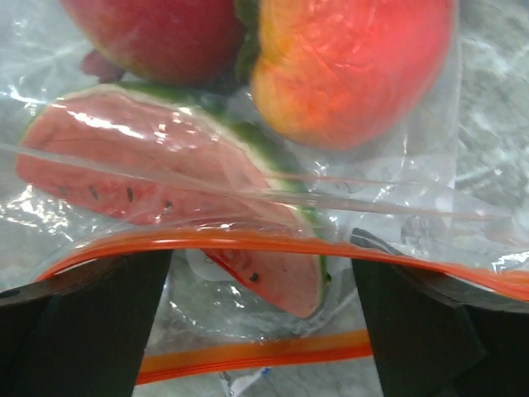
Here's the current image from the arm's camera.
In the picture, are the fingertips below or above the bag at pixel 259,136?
Below.

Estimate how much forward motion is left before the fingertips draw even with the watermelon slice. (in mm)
19 millimeters.

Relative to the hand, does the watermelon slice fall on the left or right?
Left.

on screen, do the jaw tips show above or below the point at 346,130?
Below.

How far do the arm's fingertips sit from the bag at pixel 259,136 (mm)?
46 millimeters.

